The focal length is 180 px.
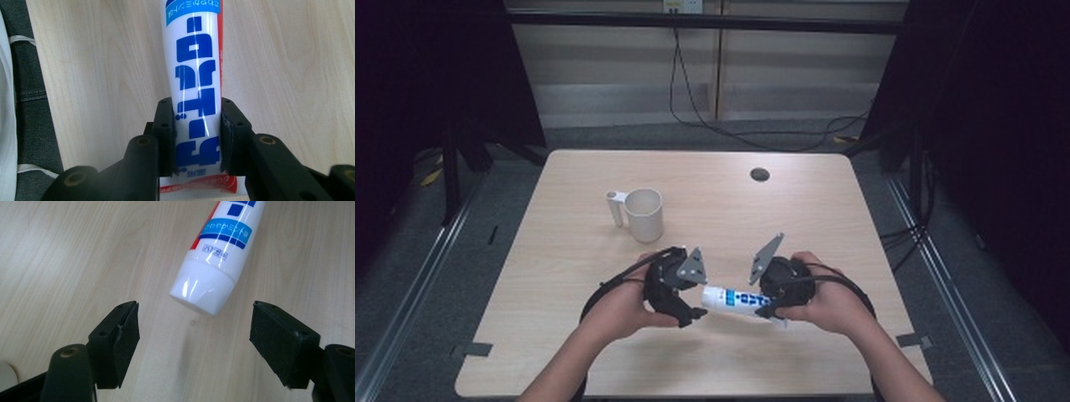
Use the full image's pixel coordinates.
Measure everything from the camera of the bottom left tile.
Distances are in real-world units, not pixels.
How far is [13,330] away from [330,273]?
34.3 cm

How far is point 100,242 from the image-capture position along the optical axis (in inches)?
8.87

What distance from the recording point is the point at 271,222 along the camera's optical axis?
200mm

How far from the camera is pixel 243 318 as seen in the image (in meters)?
0.18

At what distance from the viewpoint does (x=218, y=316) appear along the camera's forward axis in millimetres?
181

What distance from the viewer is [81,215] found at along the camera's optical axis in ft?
0.80

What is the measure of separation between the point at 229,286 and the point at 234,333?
3.13 inches

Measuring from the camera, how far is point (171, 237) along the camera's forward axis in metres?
0.21

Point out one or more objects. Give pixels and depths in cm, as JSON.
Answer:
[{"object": "white cap", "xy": [203, 289], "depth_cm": 10.7}]

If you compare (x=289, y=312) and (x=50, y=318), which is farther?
(x=50, y=318)

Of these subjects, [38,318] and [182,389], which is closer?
[182,389]

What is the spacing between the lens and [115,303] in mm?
199

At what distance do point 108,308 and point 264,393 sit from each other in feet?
0.57

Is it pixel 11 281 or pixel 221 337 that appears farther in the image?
pixel 11 281

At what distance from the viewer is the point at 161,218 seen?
0.732 feet

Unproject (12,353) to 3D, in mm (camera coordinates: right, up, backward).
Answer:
(-181, -57, -198)

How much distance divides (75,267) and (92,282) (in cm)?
3.3

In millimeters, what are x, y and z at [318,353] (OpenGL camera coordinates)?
(51, -19, -66)
